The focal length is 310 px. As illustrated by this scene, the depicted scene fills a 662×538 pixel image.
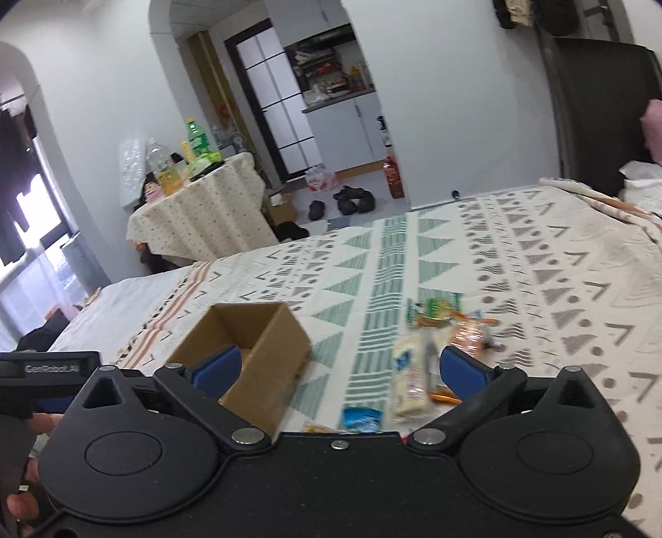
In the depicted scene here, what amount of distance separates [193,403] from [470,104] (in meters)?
1.64

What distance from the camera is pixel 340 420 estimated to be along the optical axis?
318mm

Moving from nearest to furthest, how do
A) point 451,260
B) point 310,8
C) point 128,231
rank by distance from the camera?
point 451,260
point 128,231
point 310,8

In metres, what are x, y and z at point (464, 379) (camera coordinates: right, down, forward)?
(0.046, 0.040, 0.101)

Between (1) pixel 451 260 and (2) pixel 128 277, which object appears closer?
(1) pixel 451 260

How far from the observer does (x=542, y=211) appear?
49.2 cm

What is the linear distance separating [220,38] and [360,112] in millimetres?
1953

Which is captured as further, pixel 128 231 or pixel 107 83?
pixel 107 83

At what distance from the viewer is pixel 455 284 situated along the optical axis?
1.462 feet

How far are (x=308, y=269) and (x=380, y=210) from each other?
1.35 meters

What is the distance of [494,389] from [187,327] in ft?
2.26

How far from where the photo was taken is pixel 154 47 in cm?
124.3

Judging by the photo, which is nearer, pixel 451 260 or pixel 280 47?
pixel 451 260

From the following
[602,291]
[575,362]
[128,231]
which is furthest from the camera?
[128,231]

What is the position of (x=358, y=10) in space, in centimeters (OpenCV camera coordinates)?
(9.3, -128.1, 110.5)

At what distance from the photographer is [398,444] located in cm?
5.5

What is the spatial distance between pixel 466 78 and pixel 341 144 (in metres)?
1.60

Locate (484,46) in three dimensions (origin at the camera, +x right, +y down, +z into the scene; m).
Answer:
(0.695, -1.079, 1.063)

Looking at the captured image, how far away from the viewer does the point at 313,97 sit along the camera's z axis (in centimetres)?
259.3

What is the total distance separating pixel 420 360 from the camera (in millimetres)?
313

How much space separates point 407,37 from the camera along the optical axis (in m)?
1.15

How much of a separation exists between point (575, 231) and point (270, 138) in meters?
3.38

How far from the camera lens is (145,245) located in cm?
157.3
